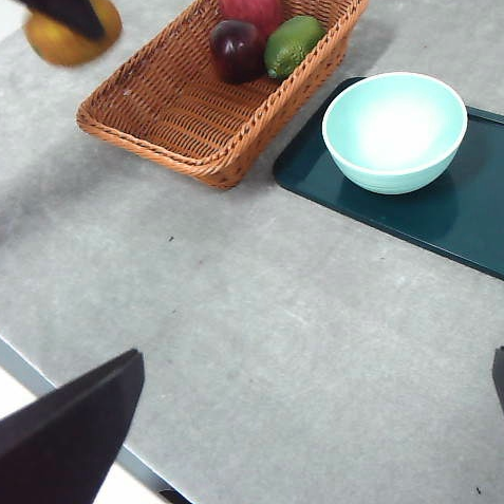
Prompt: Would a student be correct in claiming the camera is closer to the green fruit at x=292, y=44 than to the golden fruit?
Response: no

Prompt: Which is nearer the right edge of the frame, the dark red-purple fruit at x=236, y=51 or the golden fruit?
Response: the dark red-purple fruit

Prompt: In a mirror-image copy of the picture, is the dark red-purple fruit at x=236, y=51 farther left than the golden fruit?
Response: yes

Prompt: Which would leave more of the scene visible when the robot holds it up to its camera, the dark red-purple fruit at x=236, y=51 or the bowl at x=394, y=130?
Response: the dark red-purple fruit

